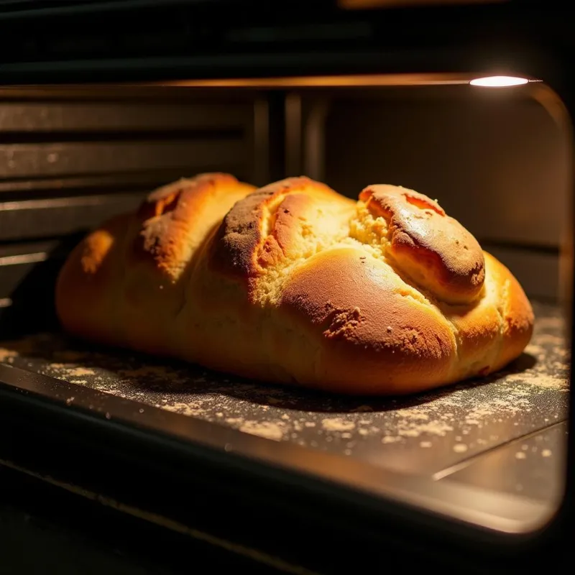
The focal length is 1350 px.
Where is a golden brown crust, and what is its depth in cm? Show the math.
Location: (297, 285)
Edges: (63, 267), (530, 310)
Apparent span = √((530 - 63)² + (310 - 267)²) = 469 px
True span ≈ 29.1 cm
Distance = focal length · true span / apparent span = 1350 · 29.1 / 469 = 83.8 cm
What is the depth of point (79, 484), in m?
0.76
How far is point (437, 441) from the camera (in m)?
0.72
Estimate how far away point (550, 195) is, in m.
1.07
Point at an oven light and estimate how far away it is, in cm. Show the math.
Location: (499, 81)
Edges: (469, 82), (528, 80)
Apparent span = √((528 - 469)² + (82 - 80)²) = 59 px
True span ≈ 3.3 cm
Distance = focal length · true span / apparent span = 1350 · 3.3 / 59 = 75.5 cm
